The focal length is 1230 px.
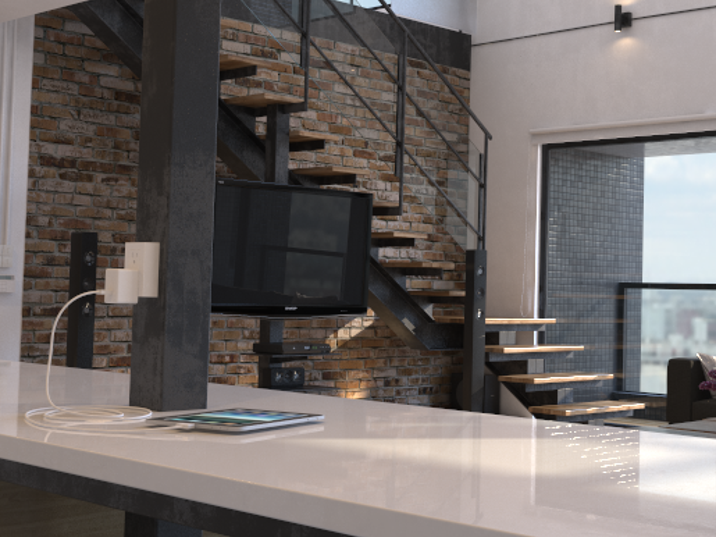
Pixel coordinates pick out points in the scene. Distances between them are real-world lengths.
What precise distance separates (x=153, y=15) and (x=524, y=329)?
682cm

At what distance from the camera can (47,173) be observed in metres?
7.21

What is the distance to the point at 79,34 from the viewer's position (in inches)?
289

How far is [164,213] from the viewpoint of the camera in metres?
2.21

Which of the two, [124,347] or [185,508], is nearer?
[185,508]

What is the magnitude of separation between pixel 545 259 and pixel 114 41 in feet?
12.1

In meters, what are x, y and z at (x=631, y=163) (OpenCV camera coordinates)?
(1.93, -0.74, 8.57)

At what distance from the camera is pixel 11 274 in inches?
278

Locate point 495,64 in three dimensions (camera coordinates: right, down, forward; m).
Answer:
(1.06, -1.58, 9.44)

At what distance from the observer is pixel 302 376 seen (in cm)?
730

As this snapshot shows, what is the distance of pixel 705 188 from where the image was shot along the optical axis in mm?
8114

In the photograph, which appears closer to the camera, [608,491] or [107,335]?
[608,491]

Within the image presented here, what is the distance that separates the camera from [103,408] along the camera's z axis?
2.25 m

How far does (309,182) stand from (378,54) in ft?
3.00

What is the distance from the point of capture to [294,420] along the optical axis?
1.99 m

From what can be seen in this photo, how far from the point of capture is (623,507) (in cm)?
128

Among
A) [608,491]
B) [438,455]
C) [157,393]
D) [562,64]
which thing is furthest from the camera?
[562,64]

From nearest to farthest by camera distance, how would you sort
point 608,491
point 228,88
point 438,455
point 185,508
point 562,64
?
point 608,491 → point 185,508 → point 438,455 → point 228,88 → point 562,64

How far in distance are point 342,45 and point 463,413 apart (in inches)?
214

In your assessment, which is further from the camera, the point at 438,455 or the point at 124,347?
the point at 124,347

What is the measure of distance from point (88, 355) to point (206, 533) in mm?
4582

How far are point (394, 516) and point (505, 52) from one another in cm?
841

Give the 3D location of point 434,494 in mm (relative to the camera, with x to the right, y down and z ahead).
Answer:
(84, 246, 1353)
